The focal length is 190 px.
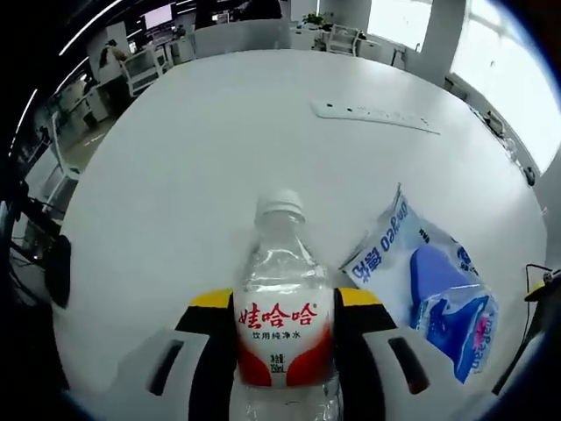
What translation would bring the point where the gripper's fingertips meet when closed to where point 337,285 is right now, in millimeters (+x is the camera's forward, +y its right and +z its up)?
(3, 41, -7)

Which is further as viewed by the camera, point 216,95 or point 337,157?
point 216,95

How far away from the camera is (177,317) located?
106mm

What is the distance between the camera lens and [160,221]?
14.8cm

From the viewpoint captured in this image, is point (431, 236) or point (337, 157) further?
point (337, 157)

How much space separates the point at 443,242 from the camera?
13.7 centimetres

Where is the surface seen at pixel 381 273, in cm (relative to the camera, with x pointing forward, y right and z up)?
(11.9, 7.1, -4.8)

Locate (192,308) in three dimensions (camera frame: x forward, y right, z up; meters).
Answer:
(0.077, -0.048, -0.051)

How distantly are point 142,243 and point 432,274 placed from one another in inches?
10.46

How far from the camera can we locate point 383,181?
0.603 ft

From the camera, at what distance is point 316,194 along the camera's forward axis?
0.170m

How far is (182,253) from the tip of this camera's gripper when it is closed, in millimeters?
85

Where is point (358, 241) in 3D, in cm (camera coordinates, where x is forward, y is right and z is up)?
(14.7, 6.2, -2.8)

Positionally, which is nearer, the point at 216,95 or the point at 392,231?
the point at 392,231

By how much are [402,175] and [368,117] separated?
12.4cm

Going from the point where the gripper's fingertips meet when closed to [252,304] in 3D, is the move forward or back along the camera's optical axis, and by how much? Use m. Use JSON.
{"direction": "back", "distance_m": 0.049}

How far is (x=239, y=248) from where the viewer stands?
14.0 centimetres

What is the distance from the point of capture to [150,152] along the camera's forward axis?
0.199 meters

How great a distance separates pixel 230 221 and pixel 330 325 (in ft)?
0.372

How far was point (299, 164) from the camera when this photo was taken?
18.9cm

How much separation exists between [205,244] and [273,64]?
1.623ft

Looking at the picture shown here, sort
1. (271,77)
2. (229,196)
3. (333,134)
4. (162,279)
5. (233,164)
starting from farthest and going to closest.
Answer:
(271,77) → (333,134) → (233,164) → (229,196) → (162,279)

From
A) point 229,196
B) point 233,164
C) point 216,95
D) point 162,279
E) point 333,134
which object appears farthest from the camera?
point 216,95

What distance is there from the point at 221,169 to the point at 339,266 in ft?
0.480

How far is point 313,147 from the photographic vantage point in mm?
204

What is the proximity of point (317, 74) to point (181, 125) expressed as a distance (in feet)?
1.095

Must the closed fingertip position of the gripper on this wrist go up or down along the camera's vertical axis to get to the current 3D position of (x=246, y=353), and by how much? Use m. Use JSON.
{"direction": "down", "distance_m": 0.017}
